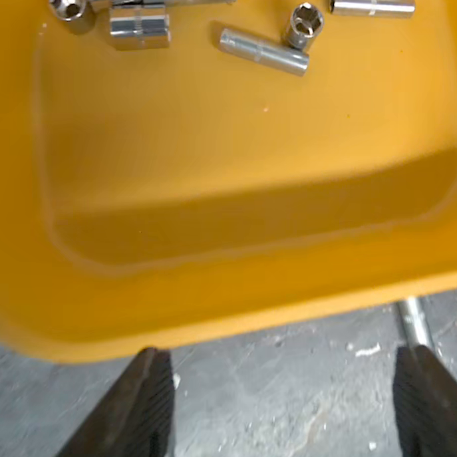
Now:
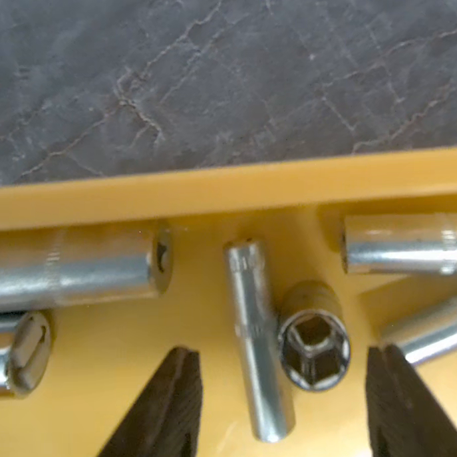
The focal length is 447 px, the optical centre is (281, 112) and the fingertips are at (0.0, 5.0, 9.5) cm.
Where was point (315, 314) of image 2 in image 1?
[314, 2]
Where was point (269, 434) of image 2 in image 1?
[295, 65]
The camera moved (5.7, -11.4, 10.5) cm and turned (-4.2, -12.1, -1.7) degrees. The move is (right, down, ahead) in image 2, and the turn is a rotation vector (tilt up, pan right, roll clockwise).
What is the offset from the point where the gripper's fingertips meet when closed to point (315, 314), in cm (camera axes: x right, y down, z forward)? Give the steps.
In image 1: (314, 2)
Lens distortion: small
Without the rotation = (314, 2) rotated by (4.2, 12.1, 1.7) degrees = (418, -36)
Parallax in y = -36 − 314 = -350 px
Pixels from centre = -36 − 112 = -148 px
Depth = (focal length × move down − pixels from centre × move ahead) / parallax = (447 × (-11.4) − (-148) × 10.5) / (-350) = (-5095.8 − (-1554)) / (-350) = -3541.8 / (-350) = 10.1 cm
Right of the camera ≈ 0.8 cm
Down from the camera ≈ 4.3 cm
From the fingertips = (right, down, depth) − fingertips = (0.8, 4.3, 10.1) − (0.0, 5.0, 9.5) = (0.8, -0.7, 0.6) cm
Between the fingers? maybe
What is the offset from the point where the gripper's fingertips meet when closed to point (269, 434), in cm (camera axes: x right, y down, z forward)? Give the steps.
In image 1: (295, 65)
Lens distortion: small
Without the rotation = (295, 65) rotated by (4.2, 12.1, 1.7) degrees = (394, 31)
Parallax in y = 31 − 434 = -403 px
Pixels from centre = 31 − 112 = -81 px
Depth = (focal length × move down − pixels from centre × move ahead) / parallax = (447 × (-11.4) − (-81) × 10.5) / (-403) = (-5095.8 − (-850.5)) / (-403) = -4245.3 / (-403) = 10.5 cm
Right of the camera ≈ -0.3 cm
Down from the camera ≈ 7.1 cm
From the fingertips = (right, down, depth) − fingertips = (-0.3, 7.1, 10.5) − (0.0, 5.0, 9.5) = (-0.3, 2.1, 1.0) cm
Between the fingers? no
